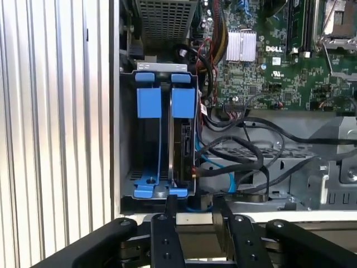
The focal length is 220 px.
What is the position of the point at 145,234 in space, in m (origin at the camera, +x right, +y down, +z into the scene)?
(-0.016, 0.048, 0.109)

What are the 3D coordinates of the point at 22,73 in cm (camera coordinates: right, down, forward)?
(-23.2, -9.4, 32.6)

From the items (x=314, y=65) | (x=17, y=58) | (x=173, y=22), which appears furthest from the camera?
(x=314, y=65)

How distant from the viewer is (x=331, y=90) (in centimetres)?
35.1

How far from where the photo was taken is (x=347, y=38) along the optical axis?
34.3 cm

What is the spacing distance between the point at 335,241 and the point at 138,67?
0.808 feet

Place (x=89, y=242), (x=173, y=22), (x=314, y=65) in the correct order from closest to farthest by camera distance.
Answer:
(x=89, y=242)
(x=173, y=22)
(x=314, y=65)

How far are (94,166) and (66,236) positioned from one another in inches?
4.90

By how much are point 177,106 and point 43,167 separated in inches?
10.43

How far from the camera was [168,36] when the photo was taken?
264 millimetres

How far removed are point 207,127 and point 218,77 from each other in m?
0.08

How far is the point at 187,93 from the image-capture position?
0.648ft

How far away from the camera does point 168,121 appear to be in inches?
8.33

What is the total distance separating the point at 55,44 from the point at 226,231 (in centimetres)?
35.3

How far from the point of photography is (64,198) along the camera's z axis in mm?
348

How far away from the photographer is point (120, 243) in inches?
3.92

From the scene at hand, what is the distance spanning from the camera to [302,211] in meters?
0.21

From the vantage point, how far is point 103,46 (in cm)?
33.7

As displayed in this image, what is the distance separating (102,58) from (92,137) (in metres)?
0.12

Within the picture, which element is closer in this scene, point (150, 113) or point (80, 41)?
point (150, 113)

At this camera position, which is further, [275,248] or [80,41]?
[80,41]

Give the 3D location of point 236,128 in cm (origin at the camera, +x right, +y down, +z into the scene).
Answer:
(9.3, -1.4, 35.0)
